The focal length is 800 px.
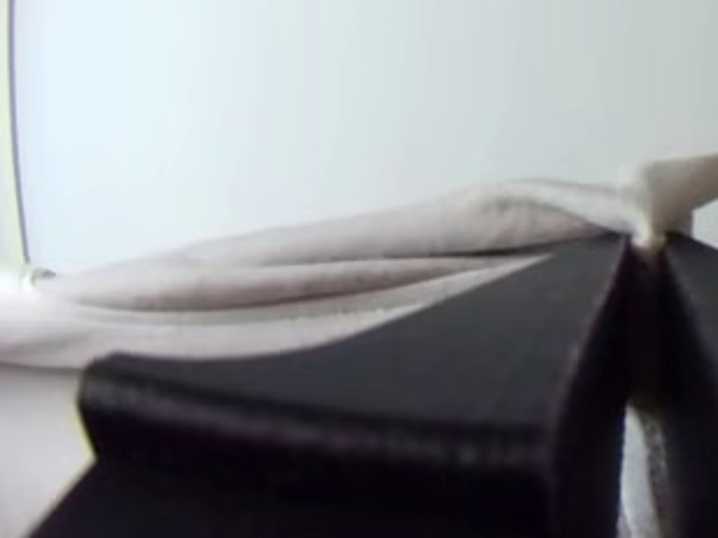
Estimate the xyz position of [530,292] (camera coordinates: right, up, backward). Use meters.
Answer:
(0.016, -0.002, -0.076)

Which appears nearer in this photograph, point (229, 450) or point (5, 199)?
point (229, 450)

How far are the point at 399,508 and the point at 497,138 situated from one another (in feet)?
1.871

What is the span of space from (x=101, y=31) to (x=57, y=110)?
14.5 centimetres

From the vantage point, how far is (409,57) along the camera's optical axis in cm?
62.8

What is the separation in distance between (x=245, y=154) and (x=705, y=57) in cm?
44.3

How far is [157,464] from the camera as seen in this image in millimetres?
50

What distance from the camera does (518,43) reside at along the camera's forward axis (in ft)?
1.860

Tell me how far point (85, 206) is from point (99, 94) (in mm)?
141

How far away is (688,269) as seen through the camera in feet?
0.263

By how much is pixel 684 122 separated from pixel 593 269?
47.6cm

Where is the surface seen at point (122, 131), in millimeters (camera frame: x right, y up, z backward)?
(-279, 138, -895)

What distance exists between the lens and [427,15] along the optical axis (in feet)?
2.001

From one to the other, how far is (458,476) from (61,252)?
3.517 feet

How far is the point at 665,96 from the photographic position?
0.510 metres

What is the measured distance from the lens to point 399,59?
0.634m

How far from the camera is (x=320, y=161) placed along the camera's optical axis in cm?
70.8

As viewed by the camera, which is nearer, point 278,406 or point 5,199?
point 278,406

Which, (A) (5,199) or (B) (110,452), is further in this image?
(A) (5,199)

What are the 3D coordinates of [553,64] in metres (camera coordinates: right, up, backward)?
(0.140, 0.149, -0.553)

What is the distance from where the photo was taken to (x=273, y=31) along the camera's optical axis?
0.715m
